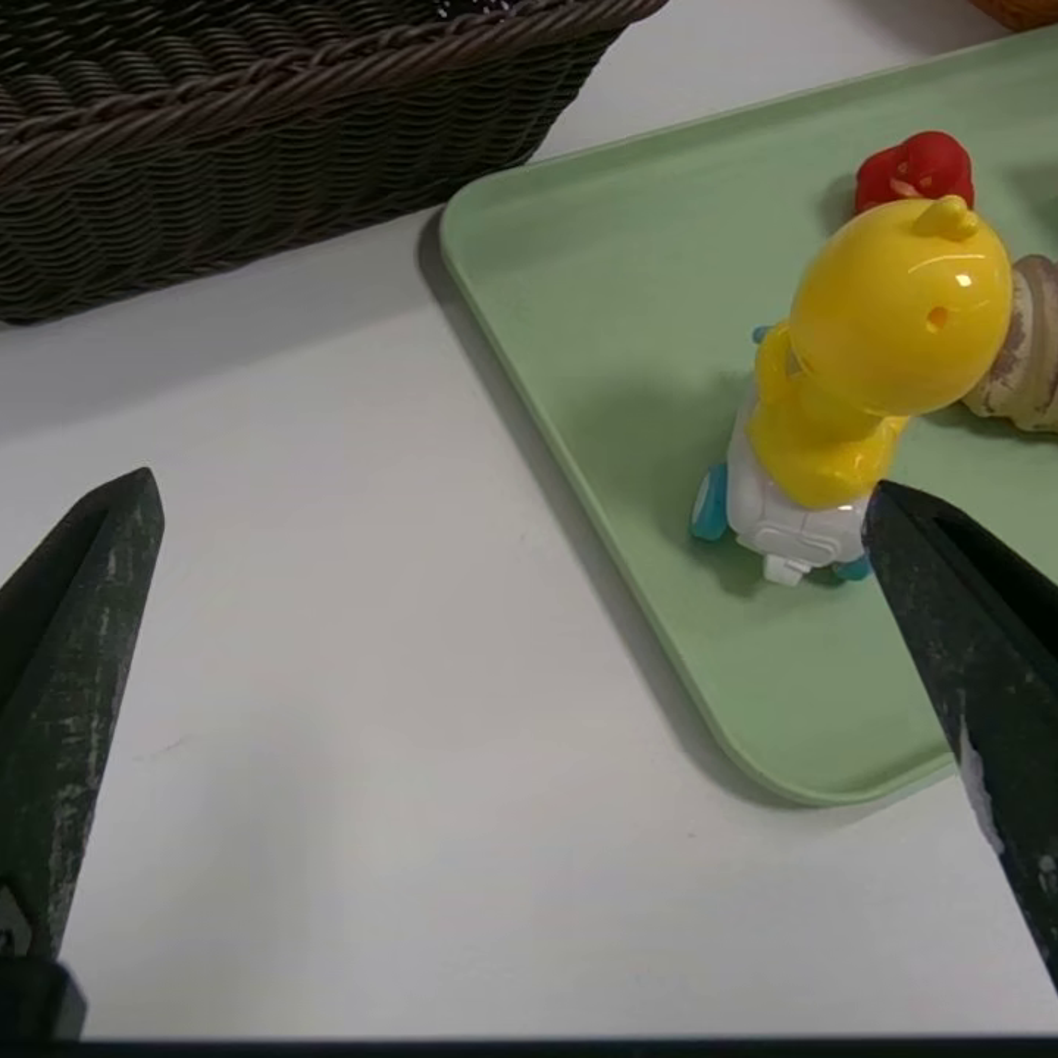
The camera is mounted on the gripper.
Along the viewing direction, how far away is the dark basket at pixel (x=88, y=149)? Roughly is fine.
26 cm
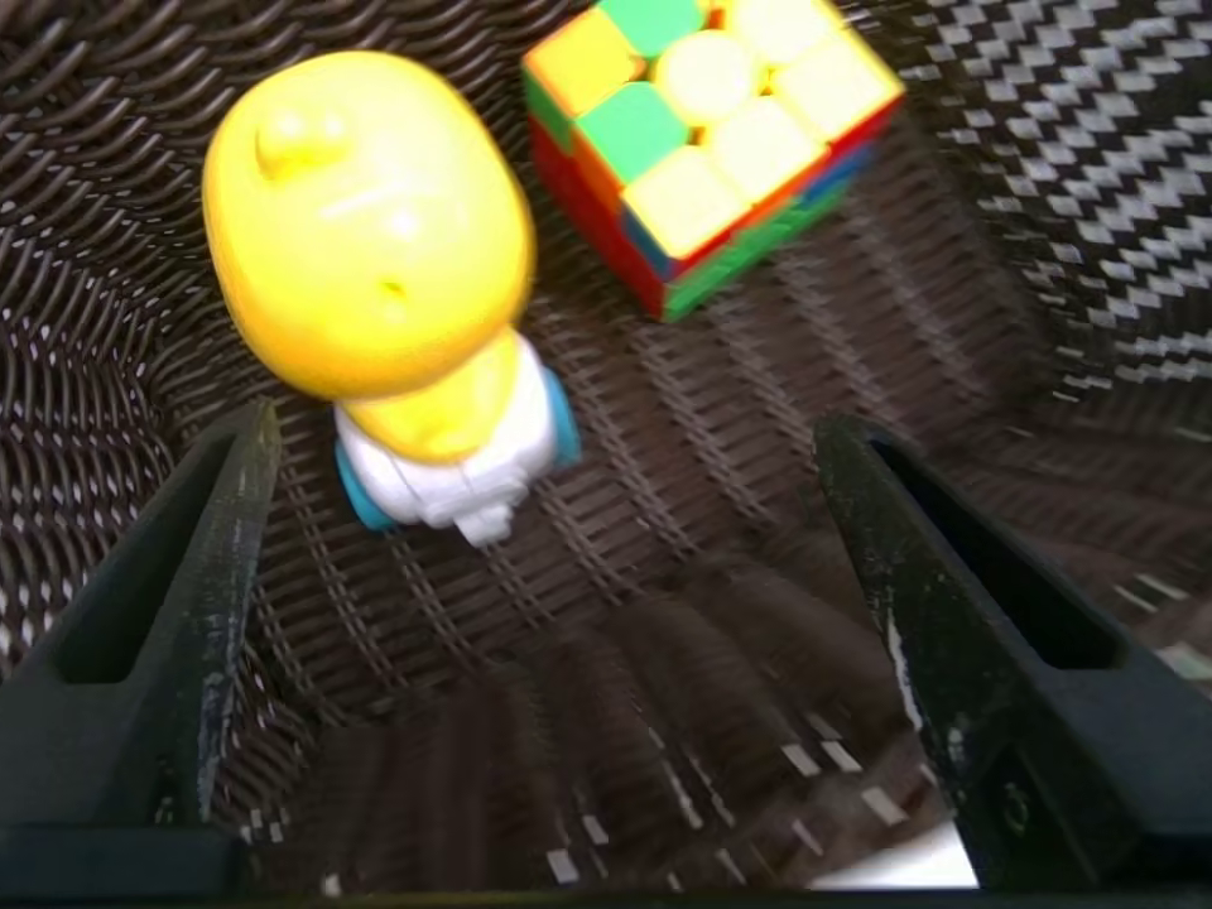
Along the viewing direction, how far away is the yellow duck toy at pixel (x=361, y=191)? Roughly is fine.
11 cm
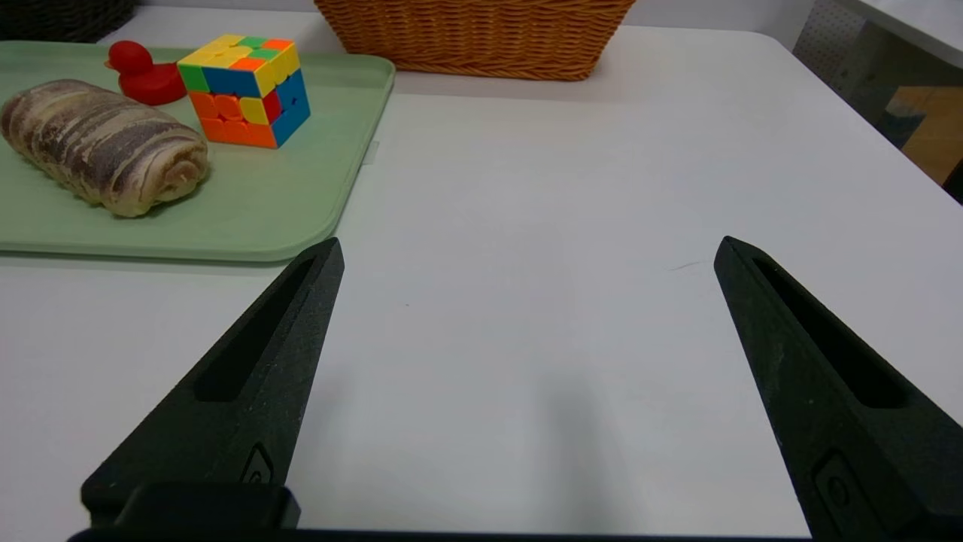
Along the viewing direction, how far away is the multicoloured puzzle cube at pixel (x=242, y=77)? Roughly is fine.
31 cm
